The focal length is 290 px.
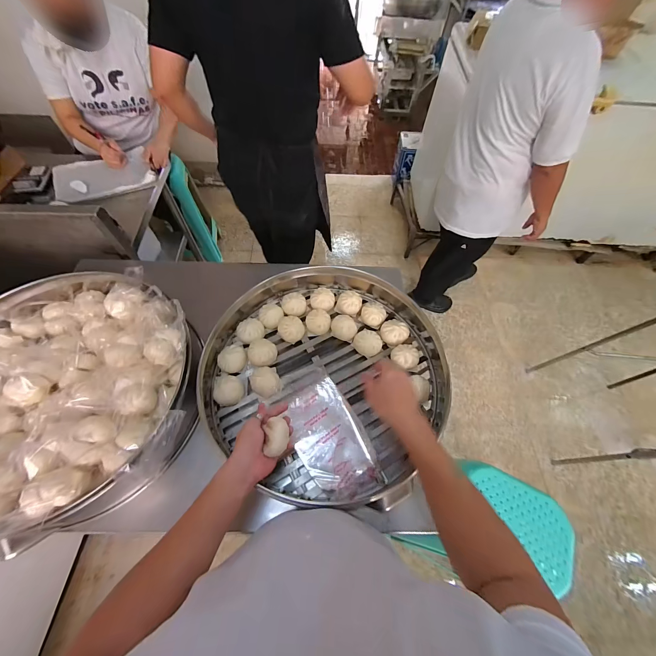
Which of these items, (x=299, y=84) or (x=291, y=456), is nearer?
(x=291, y=456)

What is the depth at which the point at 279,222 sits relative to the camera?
1094mm

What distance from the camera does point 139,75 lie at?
1.190 metres

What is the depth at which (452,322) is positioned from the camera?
1.975 m

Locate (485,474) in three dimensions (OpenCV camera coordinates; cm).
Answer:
(48.3, 45.1, 87.8)

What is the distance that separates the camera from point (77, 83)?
1.141 metres

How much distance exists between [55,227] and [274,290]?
0.698m

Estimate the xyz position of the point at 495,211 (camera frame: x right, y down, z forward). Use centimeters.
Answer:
(68.3, -47.7, 116.5)

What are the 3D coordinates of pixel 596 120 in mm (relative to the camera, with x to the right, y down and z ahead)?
(1510, -1168, 1607)

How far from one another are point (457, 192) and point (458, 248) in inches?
11.80

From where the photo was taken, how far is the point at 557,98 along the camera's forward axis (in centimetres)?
82.0

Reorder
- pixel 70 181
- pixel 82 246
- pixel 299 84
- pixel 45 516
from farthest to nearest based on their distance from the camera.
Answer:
pixel 70 181 > pixel 82 246 > pixel 299 84 > pixel 45 516

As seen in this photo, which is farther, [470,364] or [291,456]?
[470,364]

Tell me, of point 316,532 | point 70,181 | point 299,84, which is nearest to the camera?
point 316,532

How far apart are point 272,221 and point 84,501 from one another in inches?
36.84

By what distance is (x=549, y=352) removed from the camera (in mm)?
1890

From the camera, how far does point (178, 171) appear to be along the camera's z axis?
1.626m

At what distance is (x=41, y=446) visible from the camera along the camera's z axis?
522mm

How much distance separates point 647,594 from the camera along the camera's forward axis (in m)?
1.266

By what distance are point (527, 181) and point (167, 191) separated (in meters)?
1.511

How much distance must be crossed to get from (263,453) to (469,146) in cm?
127.1

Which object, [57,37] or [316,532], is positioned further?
[57,37]

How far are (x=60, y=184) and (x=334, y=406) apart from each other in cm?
131.9
